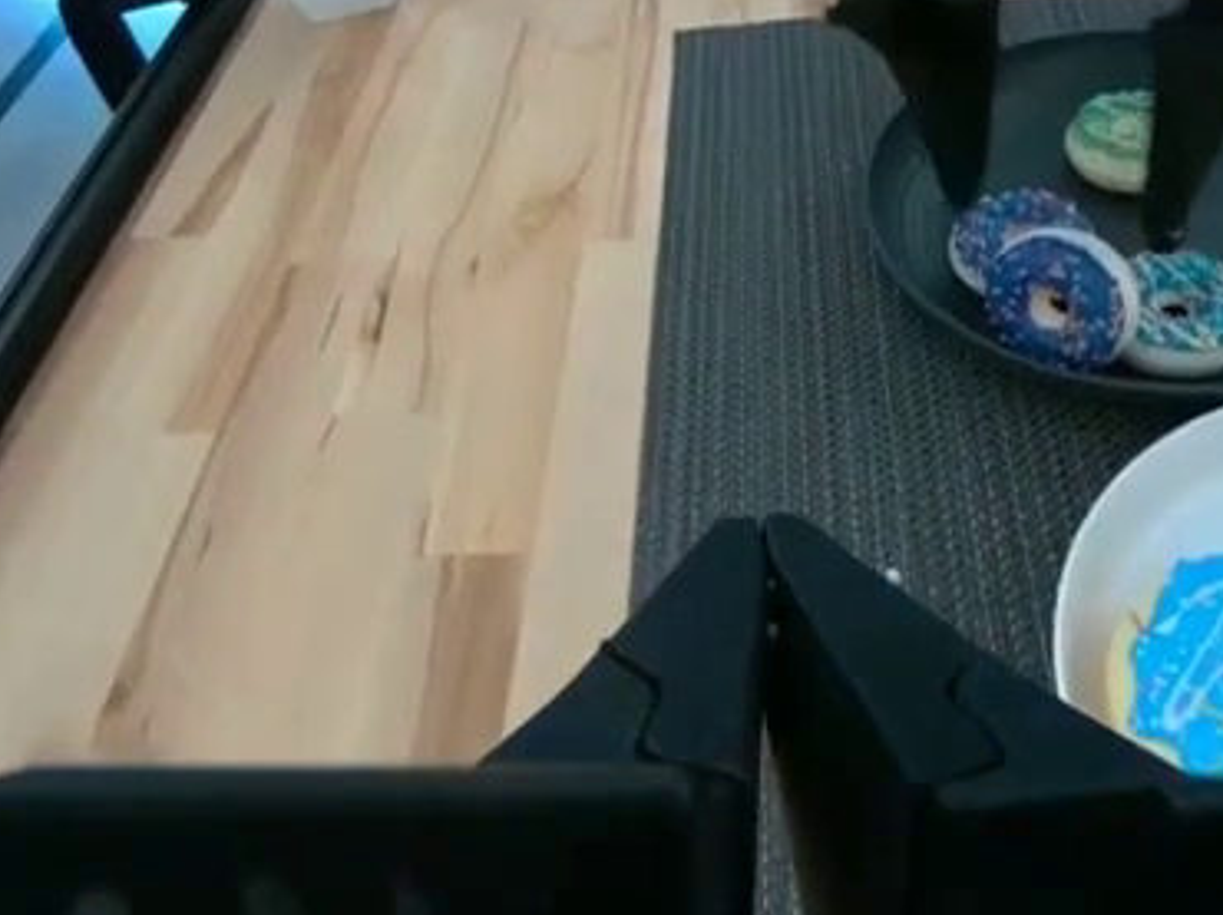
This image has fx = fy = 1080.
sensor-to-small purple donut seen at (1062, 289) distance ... 33.4 centimeters.
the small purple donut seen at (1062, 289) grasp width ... 4.6 centimeters.
